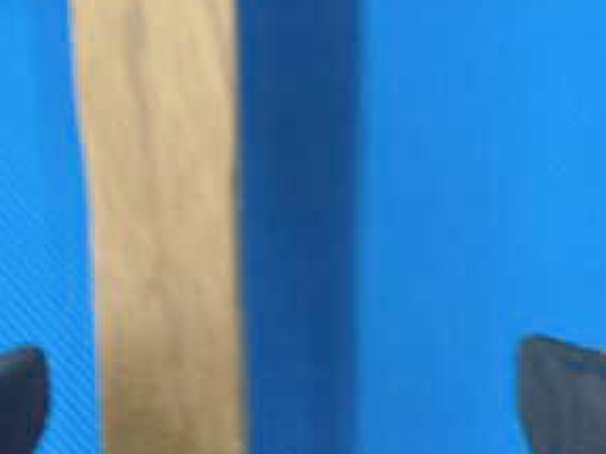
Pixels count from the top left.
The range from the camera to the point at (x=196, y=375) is 159 millimetres.
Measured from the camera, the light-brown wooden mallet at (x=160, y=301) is 160 millimetres away.
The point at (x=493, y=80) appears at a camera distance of 195 millimetres.
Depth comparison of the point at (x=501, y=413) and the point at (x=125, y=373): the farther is the point at (x=501, y=413).
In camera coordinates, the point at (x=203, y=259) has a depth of 161 millimetres.
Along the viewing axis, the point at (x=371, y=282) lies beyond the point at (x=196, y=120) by 27 millimetres.
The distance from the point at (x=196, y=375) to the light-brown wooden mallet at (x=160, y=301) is 10 millimetres.
